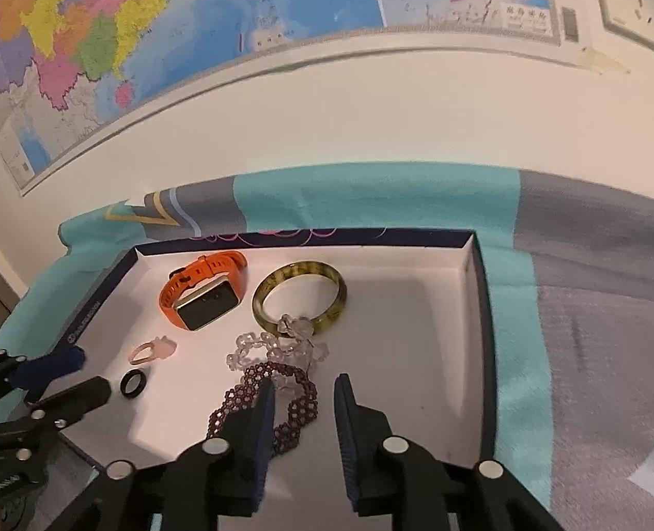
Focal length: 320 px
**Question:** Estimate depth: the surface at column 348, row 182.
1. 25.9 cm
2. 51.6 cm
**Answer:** 1

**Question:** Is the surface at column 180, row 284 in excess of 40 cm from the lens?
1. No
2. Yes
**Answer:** 1

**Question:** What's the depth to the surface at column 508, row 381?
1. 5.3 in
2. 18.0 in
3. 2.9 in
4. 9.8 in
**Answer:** 1

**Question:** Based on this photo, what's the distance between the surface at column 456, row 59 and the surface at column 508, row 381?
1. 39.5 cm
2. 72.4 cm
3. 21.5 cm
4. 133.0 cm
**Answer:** 3

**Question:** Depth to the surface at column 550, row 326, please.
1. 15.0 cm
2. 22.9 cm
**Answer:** 1

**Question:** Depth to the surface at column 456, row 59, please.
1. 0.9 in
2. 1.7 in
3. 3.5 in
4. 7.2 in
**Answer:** 4

